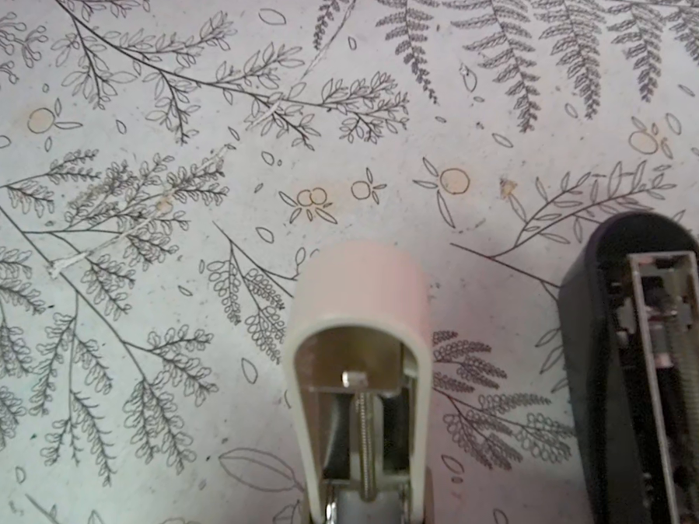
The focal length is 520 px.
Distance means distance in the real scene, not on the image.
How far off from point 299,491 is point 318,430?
49 millimetres

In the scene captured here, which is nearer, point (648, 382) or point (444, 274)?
point (648, 382)

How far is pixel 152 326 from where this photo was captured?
148mm

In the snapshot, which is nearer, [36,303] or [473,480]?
[473,480]

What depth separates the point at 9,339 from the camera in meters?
0.151

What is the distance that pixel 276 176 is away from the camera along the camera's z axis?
0.523 feet

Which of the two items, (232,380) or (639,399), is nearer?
(639,399)

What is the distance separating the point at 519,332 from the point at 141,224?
0.370ft

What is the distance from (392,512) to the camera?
0.092 metres

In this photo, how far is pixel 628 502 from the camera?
104 millimetres

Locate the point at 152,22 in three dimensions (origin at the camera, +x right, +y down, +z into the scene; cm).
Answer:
(-6.8, -7.7, 18.3)

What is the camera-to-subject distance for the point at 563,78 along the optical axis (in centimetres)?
16.1

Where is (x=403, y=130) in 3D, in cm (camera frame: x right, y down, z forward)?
(1.7, -3.7, 16.0)

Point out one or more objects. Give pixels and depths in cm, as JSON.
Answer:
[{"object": "stapler", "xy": [668, 465], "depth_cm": 9.8}, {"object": "floral table", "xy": [109, 60], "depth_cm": 18.0}]

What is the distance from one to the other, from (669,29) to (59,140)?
197 millimetres

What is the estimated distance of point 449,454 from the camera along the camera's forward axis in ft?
0.424

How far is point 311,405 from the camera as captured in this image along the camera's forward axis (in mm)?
84

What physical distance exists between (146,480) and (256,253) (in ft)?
0.207
